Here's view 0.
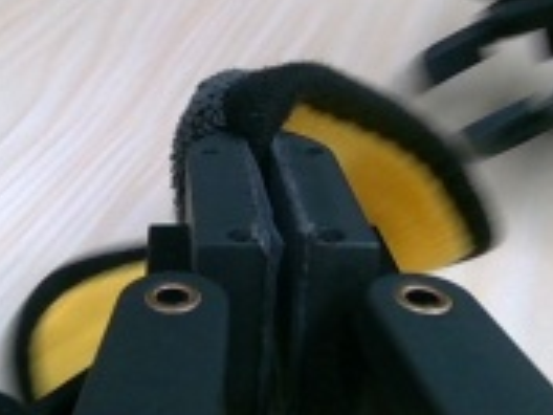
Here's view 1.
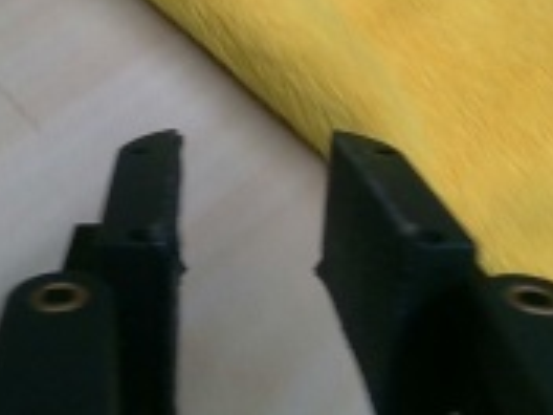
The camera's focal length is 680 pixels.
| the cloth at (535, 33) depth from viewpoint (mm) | 196 |
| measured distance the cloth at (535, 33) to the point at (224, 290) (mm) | 115 |
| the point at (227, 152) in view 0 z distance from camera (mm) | 96 |
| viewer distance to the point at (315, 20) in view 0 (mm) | 409 |
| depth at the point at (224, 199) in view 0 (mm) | 86 |
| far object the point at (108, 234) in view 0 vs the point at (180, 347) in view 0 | point at (108, 234) in view 0 |
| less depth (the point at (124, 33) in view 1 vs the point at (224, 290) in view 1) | point at (224, 290) in view 1 |
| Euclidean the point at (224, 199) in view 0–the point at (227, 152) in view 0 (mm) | 13 |
